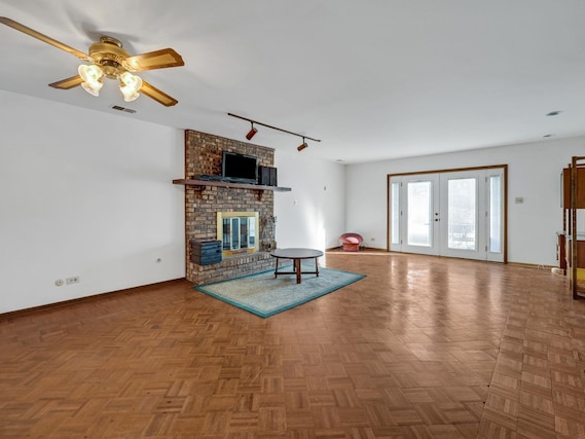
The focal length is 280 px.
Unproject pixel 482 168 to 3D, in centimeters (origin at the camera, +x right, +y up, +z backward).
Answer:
(427, 116, -626)

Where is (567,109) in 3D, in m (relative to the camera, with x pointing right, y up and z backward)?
(3.74, 1.50, -3.80)

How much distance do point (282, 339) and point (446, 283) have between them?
3.28 m

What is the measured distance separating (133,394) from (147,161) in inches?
134

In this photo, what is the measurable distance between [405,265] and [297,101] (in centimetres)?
424

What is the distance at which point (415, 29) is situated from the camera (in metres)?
2.06

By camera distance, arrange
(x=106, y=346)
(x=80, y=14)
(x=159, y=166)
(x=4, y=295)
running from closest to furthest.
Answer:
(x=80, y=14)
(x=106, y=346)
(x=4, y=295)
(x=159, y=166)

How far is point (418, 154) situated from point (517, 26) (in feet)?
16.7

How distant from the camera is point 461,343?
254 centimetres

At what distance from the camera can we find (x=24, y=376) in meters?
2.04

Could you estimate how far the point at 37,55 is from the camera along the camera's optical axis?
237cm

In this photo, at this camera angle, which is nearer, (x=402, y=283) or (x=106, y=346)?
(x=106, y=346)

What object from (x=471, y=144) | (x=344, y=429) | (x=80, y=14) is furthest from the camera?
(x=471, y=144)

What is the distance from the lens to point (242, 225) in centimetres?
543

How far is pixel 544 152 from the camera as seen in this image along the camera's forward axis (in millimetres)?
5603

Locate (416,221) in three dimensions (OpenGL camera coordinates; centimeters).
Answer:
(326, -6, -728)

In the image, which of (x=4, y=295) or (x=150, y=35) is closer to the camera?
(x=150, y=35)

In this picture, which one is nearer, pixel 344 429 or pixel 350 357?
pixel 344 429

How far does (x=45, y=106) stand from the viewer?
3352 millimetres

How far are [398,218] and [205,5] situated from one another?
22.7ft

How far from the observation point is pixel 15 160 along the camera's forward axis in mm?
3162

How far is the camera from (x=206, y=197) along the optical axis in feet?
15.8

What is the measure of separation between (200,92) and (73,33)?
1230 millimetres
